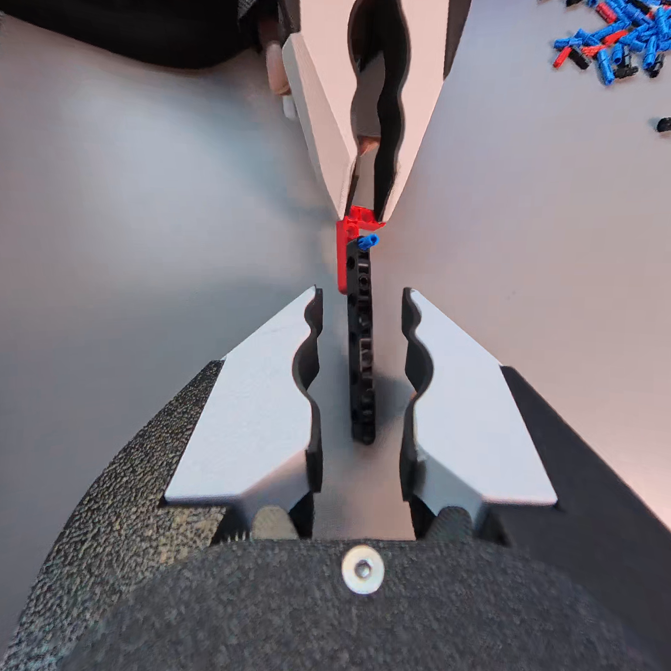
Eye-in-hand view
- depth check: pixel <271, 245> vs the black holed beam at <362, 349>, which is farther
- pixel <271, 245>
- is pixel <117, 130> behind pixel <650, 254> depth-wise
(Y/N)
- Y
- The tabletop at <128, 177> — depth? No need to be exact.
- approx. 195 millimetres
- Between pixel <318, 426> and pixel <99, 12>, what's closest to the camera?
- pixel <318, 426>
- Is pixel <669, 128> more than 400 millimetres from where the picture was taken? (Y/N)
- N
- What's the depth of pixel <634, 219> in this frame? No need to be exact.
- approx. 177 millimetres
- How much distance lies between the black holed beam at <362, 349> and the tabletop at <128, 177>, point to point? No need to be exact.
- approx. 158 millimetres
